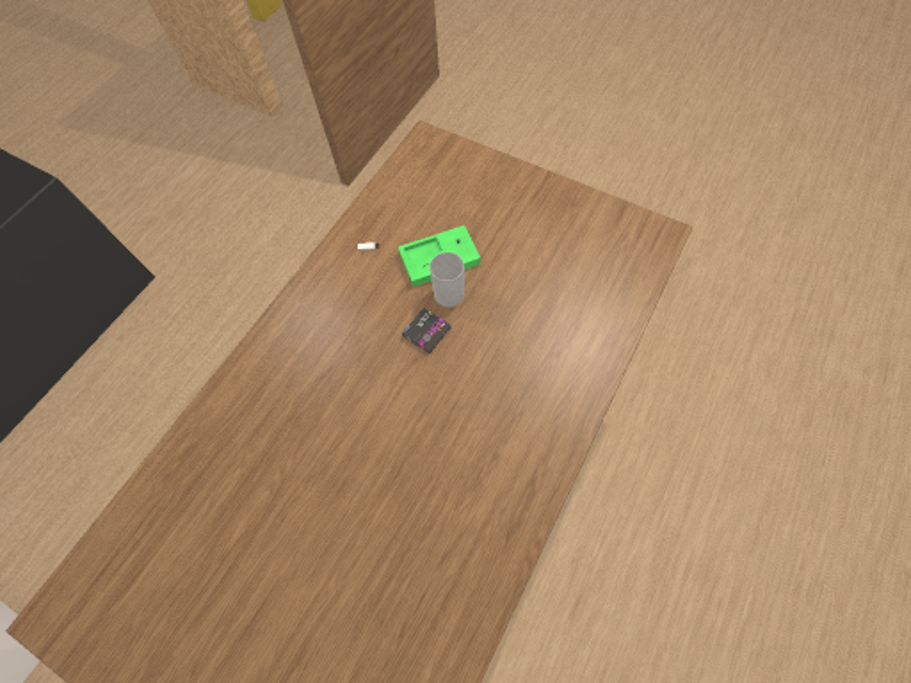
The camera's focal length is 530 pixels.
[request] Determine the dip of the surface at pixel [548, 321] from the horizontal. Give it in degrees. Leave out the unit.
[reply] 0
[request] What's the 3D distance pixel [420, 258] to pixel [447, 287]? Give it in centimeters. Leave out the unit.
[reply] 13.7
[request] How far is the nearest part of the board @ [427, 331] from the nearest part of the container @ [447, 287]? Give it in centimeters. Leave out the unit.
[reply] 3.2
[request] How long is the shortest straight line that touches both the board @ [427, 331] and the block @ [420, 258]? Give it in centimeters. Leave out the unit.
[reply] 6.5
